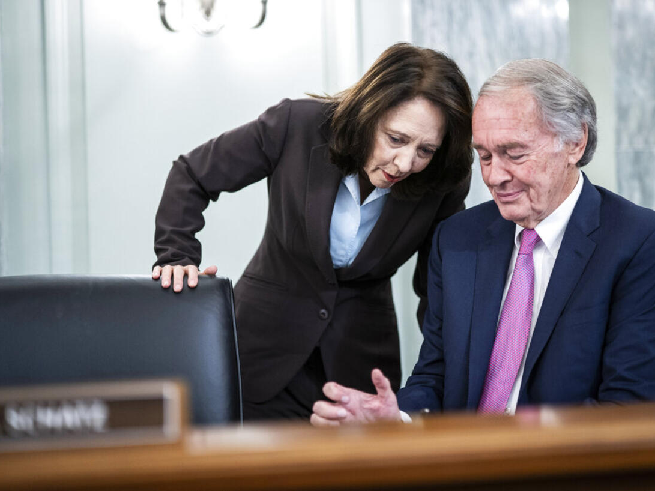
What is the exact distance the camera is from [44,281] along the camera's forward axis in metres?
1.41

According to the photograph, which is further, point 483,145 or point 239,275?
point 239,275

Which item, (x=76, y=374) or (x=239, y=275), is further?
(x=239, y=275)

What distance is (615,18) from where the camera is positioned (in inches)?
135

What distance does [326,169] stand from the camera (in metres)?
1.96

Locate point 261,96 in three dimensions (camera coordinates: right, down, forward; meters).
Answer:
(-0.32, -0.72, 3.67)

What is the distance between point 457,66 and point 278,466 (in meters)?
1.41

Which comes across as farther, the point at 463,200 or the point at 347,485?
the point at 463,200

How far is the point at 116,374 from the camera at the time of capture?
1.38 m

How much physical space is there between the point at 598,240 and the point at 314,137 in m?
0.79

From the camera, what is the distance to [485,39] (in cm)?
335

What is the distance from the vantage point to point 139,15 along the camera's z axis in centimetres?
359

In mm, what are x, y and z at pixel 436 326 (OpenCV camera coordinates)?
(252, 186, 1729)

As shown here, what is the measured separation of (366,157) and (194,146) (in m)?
1.96

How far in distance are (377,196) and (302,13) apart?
198 centimetres

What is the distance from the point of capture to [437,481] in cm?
62

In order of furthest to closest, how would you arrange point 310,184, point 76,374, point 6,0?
point 6,0 → point 310,184 → point 76,374

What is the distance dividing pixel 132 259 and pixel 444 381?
2.27 metres

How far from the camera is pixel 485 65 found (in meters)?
3.34

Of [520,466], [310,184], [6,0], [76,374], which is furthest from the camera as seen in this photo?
[6,0]

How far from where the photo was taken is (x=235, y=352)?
1442 millimetres

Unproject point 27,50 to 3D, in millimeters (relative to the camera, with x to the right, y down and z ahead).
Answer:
(-1371, -893, 3473)

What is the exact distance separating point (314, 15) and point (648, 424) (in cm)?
331
